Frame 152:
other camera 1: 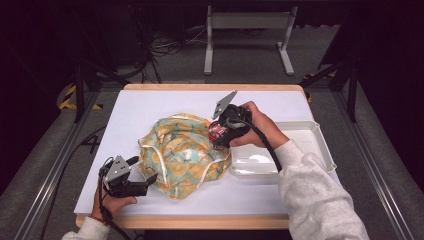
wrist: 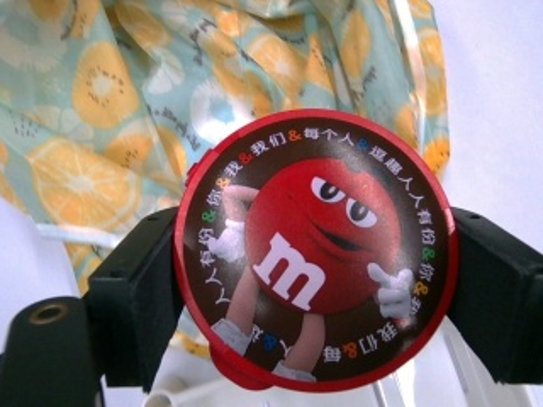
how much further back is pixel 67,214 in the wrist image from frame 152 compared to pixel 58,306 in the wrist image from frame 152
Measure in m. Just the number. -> 0.11
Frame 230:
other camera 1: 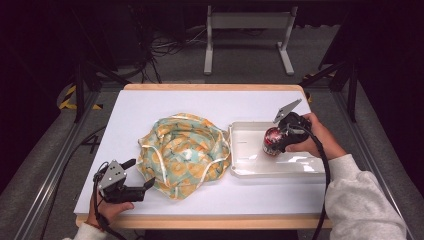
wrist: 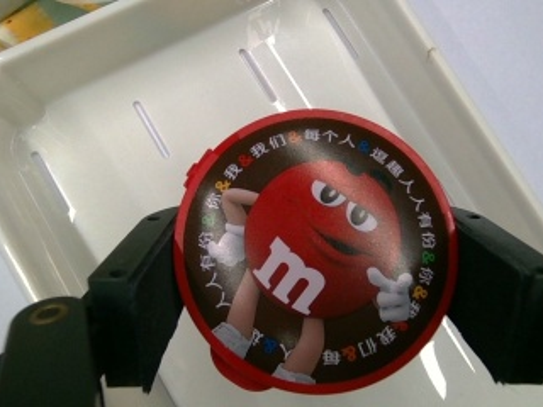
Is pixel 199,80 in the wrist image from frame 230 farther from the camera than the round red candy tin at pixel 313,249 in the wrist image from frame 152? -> yes
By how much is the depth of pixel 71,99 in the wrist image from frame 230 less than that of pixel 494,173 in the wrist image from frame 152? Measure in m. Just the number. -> 0.08
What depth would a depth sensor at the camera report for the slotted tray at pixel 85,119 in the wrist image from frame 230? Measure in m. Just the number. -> 0.19
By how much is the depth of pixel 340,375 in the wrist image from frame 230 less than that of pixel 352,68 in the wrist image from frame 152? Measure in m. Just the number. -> 0.14
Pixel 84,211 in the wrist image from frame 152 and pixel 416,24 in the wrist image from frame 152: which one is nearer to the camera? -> pixel 84,211 in the wrist image from frame 152
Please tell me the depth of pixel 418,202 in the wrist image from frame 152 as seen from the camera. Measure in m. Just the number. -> 0.08
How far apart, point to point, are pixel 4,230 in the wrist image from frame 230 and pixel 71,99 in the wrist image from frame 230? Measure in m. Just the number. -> 0.08
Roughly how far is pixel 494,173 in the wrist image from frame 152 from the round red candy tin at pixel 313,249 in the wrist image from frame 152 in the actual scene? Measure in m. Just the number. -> 0.24
